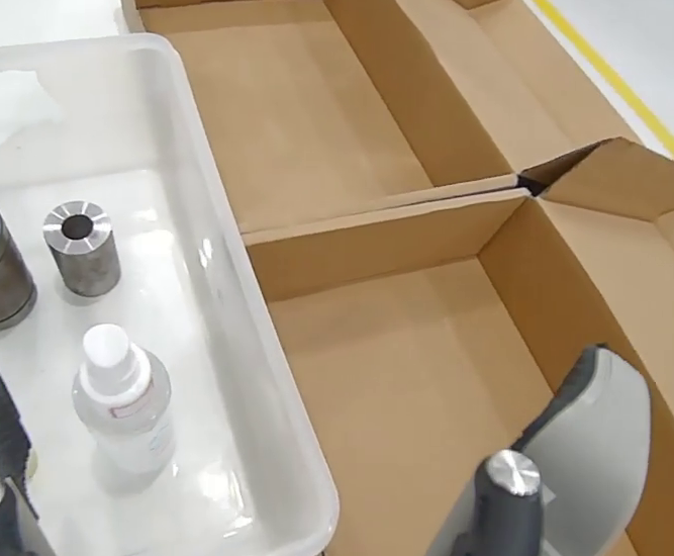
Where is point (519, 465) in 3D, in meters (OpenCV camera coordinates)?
(0.032, 0.033, 0.086)

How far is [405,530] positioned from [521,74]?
0.501m

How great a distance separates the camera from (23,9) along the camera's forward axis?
423 mm

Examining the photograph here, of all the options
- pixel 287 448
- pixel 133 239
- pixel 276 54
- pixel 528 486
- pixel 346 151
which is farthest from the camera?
pixel 276 54

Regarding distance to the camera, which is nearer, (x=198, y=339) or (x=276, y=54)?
(x=198, y=339)

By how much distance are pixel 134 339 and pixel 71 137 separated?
14.6 cm

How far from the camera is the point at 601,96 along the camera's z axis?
557 millimetres

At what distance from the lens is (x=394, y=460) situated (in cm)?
29.4

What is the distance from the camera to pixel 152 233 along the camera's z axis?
1.101 feet

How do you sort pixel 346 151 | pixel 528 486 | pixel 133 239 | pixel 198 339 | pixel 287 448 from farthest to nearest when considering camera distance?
pixel 346 151
pixel 133 239
pixel 198 339
pixel 287 448
pixel 528 486

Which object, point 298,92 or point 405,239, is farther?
point 298,92

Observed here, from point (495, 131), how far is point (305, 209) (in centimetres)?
14.9

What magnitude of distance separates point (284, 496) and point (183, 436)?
87 mm

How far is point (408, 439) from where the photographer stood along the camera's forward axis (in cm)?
30.3

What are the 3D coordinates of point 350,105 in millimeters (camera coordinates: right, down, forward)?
(8, -151, 450)

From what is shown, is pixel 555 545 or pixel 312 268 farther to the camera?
pixel 312 268

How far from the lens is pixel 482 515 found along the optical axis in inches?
3.13

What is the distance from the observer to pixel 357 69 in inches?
18.88

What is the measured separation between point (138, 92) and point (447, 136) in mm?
233

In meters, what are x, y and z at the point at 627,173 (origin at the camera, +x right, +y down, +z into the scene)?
(0.207, -0.074, 0.379)

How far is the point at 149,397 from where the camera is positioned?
174 millimetres

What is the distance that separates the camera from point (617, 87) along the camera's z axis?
190.0 cm

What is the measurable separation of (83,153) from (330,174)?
0.187m
